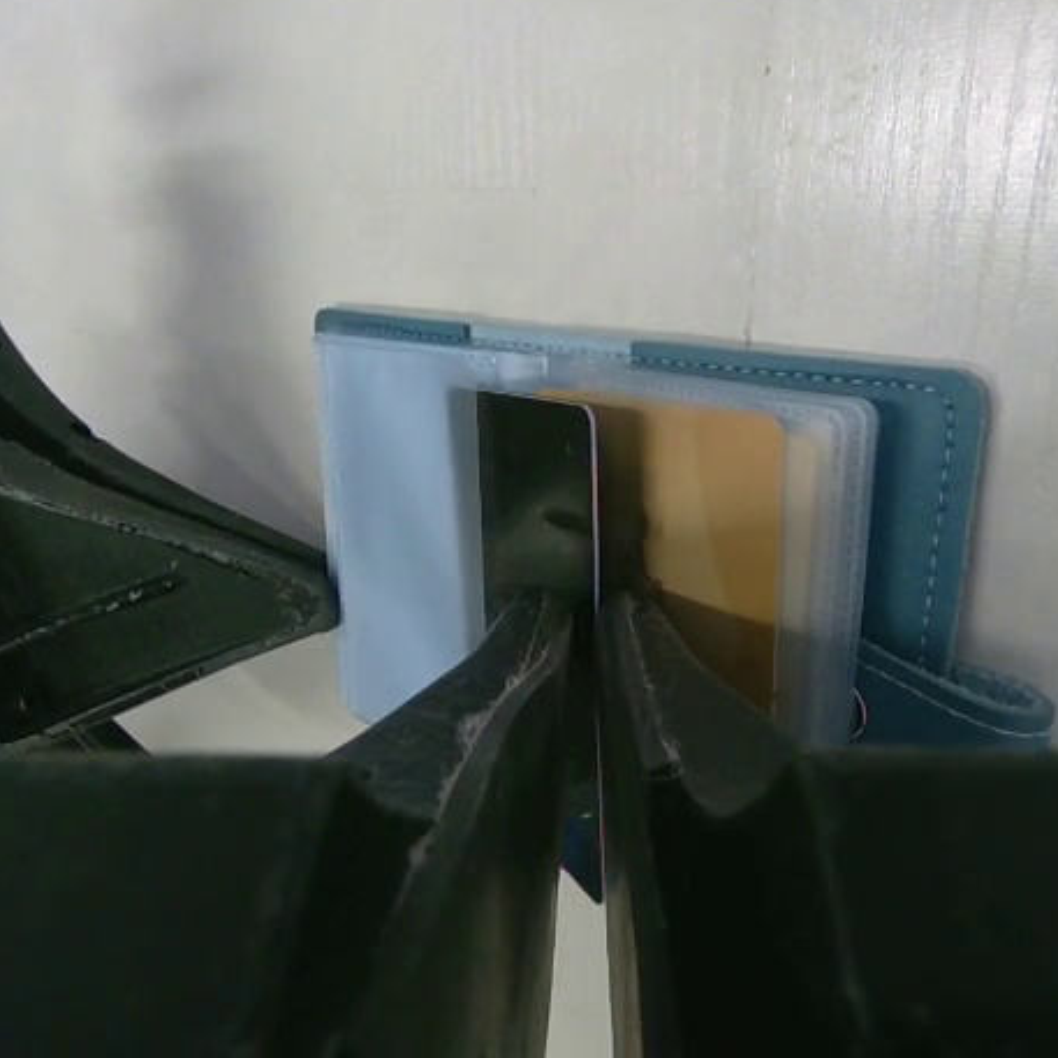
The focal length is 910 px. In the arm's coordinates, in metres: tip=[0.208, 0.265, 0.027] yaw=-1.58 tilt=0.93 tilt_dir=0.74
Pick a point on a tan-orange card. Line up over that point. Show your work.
Tan-orange card: at (702, 468)
Going straight down, the gripper lands at: (666, 578)
Error right in the picture ≈ 0.016 m
Error up in the picture ≈ 0.024 m
Picture right, in the arm's axes = (cos(yaw), sin(yaw)) = (cos(-1.58), sin(-1.58)) = (-0.009, -1.000)
Picture up, in the arm's axes = (-sin(yaw), cos(yaw)) = (1.000, -0.009)
Move = error right × picture right + error up × picture up = 0.016 × (-0.009, -1.000) + 0.024 × (1.000, -0.009) = (0.024, -0.016) m
Target = tip + move = (0.208, 0.265) + (0.024, -0.016) = (0.232, 0.249) m
Length of the move = √(0.024² + (-0.016)²) = 0.029 m
Lined up already (within 0.02 m)? 0.029 ≥ 0.02, so no
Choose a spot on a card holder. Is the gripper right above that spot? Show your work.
Card holder: at (922, 698)
Going straight down, the gripper lands at: (666, 578)
Error right in the picture ≈ 0.050 m
Error up in the picture ≈ -0.006 m
Picture right, in the arm's axes = (cos(yaw), sin(yaw)) = (cos(-1.58), sin(-1.58)) = (-0.009, -1.000)
Picture up, in the arm's axes = (-sin(yaw), cos(yaw)) = (1.000, -0.009)
Move = error right × picture right + error up × picture up = 0.050 × (-0.009, -1.000) + (-0.006) × (1.000, -0.009) = (-0.006, -0.050) m
Target = tip + move = (0.208, 0.265) + (-0.006, -0.050) = (0.202, 0.215) m
Length of the move = √((-0.006)² + (-0.050)²) = 0.050 m
Lined up (within 0.02 m)? 0.050 ≥ 0.02, so no
